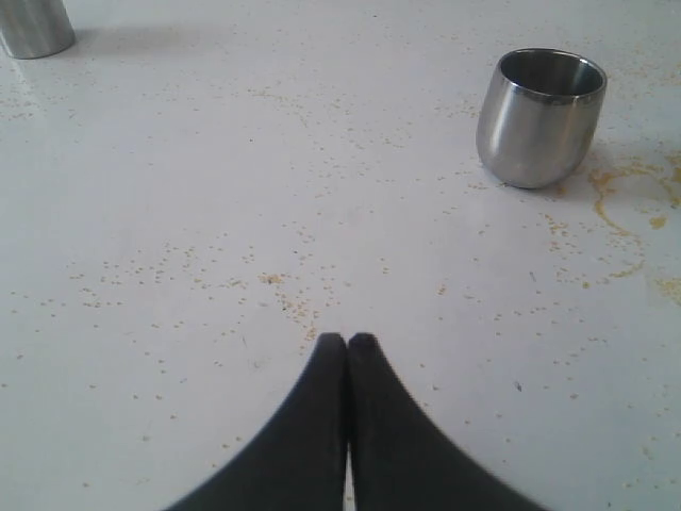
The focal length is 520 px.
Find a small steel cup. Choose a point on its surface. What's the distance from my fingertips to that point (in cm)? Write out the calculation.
Where the fingertips would meet: pixel (345, 371), depth ≈ 12.0 cm
Small steel cup: pixel (541, 118), depth ≈ 32.5 cm
Ahead = object depth - fingertip depth = 32.5 - 12.0 = 20.5 cm
Right of the fingertips ≈ 12.3 cm
Down from the fingertips ≈ -10.2 cm
Total distance = √(ahead² + right² + down²) = √(20.5² + 12.3² + (-10.2)²) = 26.0 cm
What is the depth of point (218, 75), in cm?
50.6
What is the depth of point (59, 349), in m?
0.27
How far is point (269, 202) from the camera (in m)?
0.36
